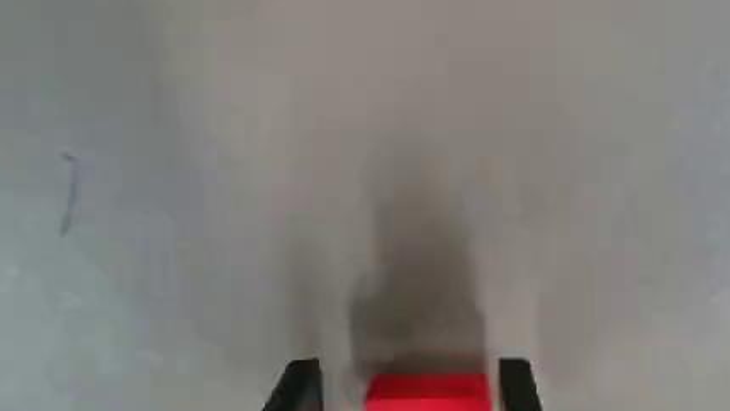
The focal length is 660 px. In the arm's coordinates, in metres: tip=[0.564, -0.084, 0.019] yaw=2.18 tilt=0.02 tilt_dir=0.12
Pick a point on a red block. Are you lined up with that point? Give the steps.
Red block: at (408, 406)
Where the gripper would land: (417, 369)
Offset right in the image ≈ -0.002 m
Offset up in the image ≈ -0.006 m
Image right, in the arm's axes = (cos(yaw), sin(yaw)) = (cos(2.18), sin(2.18)) = (-0.572, 0.820)
Image up, in the arm's axes = (-sin(yaw), cos(yaw)) = (-0.820, -0.572)
Move = offset right · image right + offset up · image up = -0.002 · (-0.572, 0.820) + (-0.006) · (-0.820, -0.572) = (0.006, 0.002) m
Goal = tip + move = (0.564, -0.084) + (0.006, 0.002) = (0.570, -0.082) m
Length of the move = √(0.006² + 0.002²) = 0.006 m
Lined up (within 0.02 m)? 0.006 < 0.02, so yes
